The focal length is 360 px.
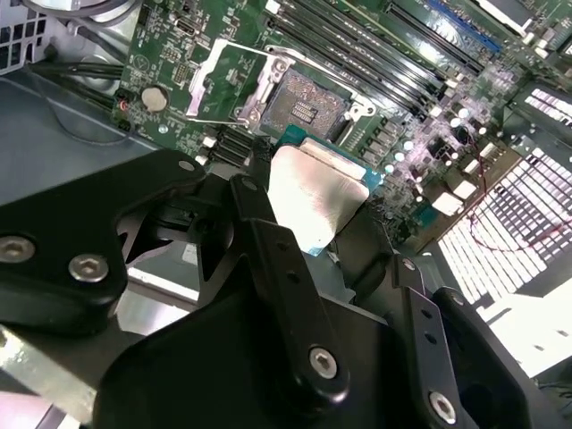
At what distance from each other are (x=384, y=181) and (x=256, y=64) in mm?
157

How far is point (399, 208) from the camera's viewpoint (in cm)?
35.2

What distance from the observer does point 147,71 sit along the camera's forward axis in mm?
282

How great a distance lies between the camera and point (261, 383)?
61mm

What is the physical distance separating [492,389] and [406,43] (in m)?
0.25

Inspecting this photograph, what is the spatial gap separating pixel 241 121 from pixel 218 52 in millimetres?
79

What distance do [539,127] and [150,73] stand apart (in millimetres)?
308

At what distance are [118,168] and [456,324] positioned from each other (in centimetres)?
10.3

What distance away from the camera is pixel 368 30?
25.8 cm

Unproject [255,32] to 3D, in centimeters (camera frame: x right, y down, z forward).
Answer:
(-2.2, -13.5, 26.4)

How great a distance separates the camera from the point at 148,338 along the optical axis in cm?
6.1

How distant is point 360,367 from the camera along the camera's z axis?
0.07 meters

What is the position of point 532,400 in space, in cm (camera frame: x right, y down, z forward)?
(5.7, 4.3, 8.1)

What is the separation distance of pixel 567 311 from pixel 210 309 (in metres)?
0.56

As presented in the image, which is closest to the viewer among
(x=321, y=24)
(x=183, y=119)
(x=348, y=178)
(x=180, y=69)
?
(x=348, y=178)

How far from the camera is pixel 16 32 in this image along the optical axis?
24.2 cm

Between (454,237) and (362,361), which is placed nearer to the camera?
(362,361)

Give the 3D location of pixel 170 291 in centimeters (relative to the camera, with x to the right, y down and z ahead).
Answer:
(-6.7, 4.7, 20.9)

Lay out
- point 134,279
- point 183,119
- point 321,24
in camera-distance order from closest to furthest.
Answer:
1. point 134,279
2. point 321,24
3. point 183,119

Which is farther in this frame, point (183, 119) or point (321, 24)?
point (183, 119)

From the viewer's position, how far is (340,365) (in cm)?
6.2

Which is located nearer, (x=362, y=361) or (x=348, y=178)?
(x=362, y=361)

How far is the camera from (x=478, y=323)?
0.10 metres
